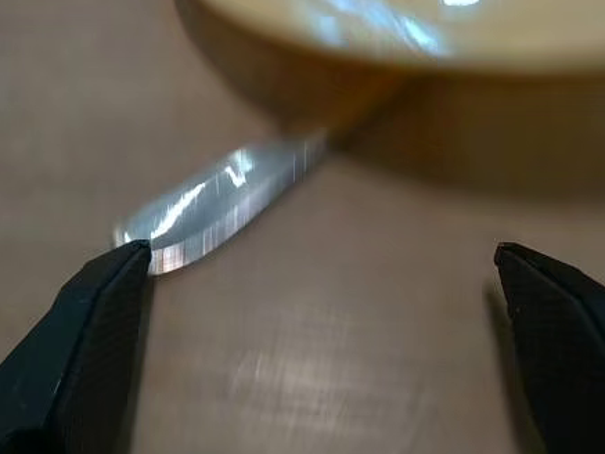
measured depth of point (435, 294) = 11 centimeters
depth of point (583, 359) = 8 centimeters
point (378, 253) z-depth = 11 centimeters
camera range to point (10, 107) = 13 centimeters
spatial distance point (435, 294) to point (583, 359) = 3 centimeters
